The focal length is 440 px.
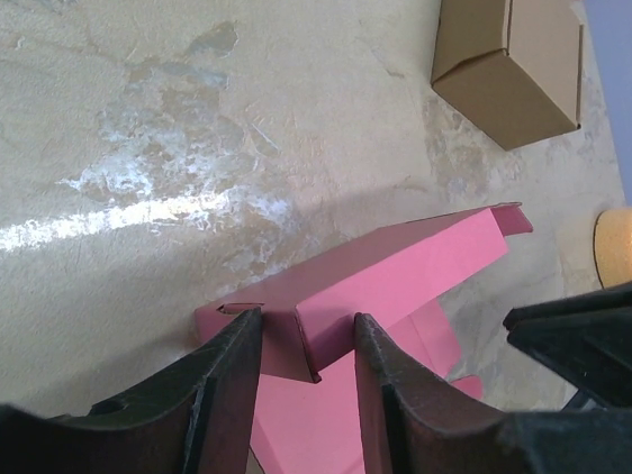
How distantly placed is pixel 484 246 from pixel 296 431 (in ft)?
0.416

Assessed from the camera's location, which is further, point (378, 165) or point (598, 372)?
point (378, 165)

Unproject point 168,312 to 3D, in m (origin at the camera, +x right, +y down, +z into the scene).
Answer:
(-0.064, 0.033, 0.190)

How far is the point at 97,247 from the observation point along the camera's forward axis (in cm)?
17.7

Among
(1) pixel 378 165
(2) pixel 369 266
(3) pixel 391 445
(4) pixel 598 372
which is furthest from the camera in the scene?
(1) pixel 378 165

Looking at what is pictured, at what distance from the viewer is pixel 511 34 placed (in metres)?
0.284

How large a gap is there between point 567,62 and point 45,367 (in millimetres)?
389

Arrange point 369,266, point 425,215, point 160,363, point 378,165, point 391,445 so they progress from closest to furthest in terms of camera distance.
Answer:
point 391,445, point 369,266, point 160,363, point 378,165, point 425,215

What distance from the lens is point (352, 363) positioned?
24.2 cm

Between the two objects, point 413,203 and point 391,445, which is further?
point 413,203

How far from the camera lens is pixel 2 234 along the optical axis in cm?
15.9

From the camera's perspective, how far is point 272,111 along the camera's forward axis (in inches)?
9.30

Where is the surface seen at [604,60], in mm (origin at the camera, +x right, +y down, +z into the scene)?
(387, -238, 576)

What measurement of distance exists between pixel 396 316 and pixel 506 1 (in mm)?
243

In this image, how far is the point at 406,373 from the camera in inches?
3.55

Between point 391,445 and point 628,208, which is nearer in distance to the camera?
point 391,445

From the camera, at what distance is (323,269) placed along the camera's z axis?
18.8 cm

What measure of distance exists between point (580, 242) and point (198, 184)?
42.1cm

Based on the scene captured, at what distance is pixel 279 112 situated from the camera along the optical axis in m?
0.239

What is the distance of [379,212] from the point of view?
276 mm

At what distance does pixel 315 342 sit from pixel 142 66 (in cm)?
14.5

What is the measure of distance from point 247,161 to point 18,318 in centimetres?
11.8

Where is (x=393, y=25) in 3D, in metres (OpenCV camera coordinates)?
(0.054, -0.148, 0.307)
